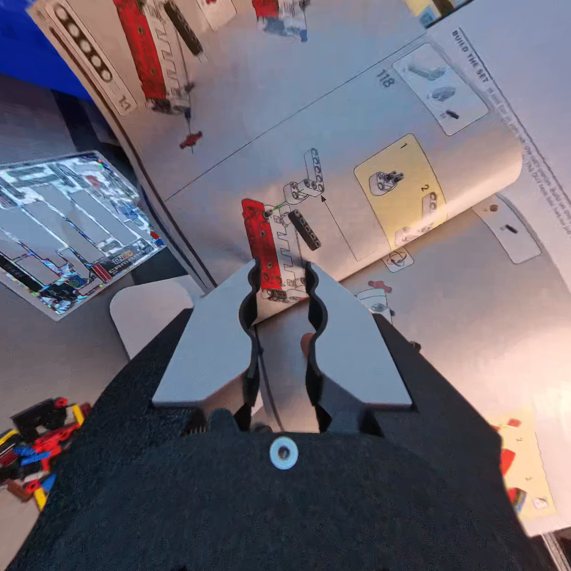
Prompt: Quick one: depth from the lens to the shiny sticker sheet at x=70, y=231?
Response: 278 mm.

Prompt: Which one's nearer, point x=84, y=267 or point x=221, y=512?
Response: Point x=221, y=512.

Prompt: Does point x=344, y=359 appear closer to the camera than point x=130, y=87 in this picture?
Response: Yes.

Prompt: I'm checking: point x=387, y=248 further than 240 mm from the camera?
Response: No.

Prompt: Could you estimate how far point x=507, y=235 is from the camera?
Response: 151 mm.

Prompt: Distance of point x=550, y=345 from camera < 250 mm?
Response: Yes.

